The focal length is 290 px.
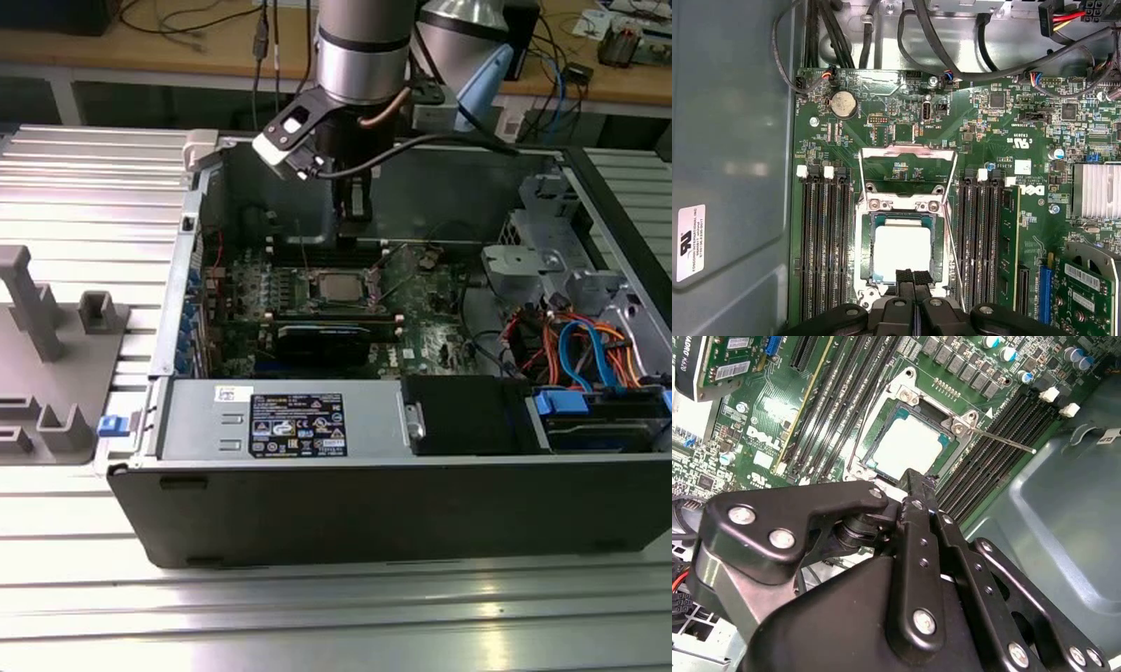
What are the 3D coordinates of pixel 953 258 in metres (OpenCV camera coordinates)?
(0.045, 0.072, 0.228)

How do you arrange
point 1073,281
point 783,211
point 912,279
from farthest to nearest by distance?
point 783,211 > point 1073,281 > point 912,279

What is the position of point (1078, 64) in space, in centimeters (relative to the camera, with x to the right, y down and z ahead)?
(15.7, -8.9, 24.6)

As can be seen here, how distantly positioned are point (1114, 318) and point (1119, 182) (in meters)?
0.11

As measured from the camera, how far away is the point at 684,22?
0.11 meters

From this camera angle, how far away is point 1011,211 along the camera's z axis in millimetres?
207

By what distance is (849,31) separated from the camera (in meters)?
0.25

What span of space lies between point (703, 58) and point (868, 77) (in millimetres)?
127

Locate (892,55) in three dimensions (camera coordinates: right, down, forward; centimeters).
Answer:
(-0.3, -9.7, 24.7)

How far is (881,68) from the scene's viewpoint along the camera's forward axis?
247mm

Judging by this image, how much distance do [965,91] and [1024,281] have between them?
15.6 cm

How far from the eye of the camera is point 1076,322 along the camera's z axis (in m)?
0.19

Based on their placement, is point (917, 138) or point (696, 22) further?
point (917, 138)

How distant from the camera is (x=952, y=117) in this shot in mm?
231

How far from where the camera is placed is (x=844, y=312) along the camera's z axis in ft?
0.34

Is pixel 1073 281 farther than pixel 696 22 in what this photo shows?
Yes

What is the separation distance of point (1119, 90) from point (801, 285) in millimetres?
292

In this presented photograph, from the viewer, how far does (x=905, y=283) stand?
5.63 inches

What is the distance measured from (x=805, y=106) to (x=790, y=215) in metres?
0.09

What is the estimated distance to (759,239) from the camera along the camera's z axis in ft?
0.60

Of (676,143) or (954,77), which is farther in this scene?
(954,77)

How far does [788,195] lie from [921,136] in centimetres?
11.6

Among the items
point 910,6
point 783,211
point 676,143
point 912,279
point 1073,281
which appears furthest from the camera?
point 910,6
